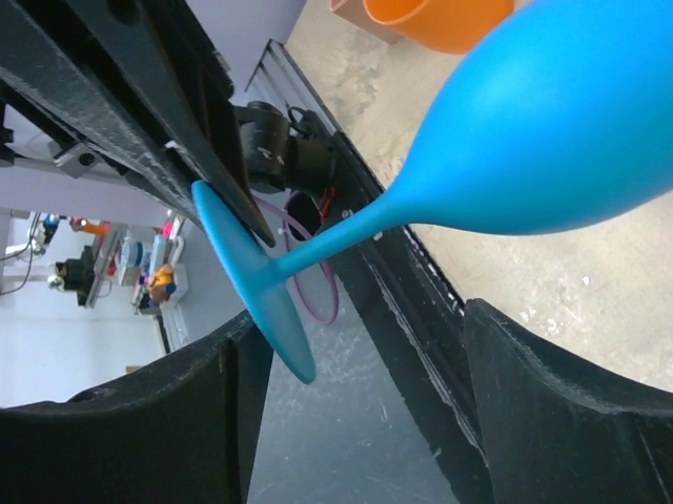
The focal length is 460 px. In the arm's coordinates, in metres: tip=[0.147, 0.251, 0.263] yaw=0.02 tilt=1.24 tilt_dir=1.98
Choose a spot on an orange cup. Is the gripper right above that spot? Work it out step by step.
Orange cup: pixel (448, 25)
Where the gripper would land: (638, 321)
Error right in the picture: about -0.046 m
Error up in the picture: about 0.183 m
Picture right, in the arm's axes = (cos(yaw), sin(yaw)) = (cos(0.02), sin(0.02)) = (1.000, 0.020)
Picture up, in the arm's axes = (-sin(yaw), cos(yaw)) = (-0.020, 1.000)
Move = error right * picture right + error up * picture up = -0.046 * (1.000, 0.020) + 0.183 * (-0.020, 1.000) = (-0.050, 0.182) m
Goal = tip + move = (0.147, 0.251) + (-0.050, 0.182) = (0.097, 0.433) m
Length of the move = sqrt((-0.050)^2 + 0.182^2) = 0.189 m
Lined up (within 0.02 m)? 0.189 >= 0.02, so no
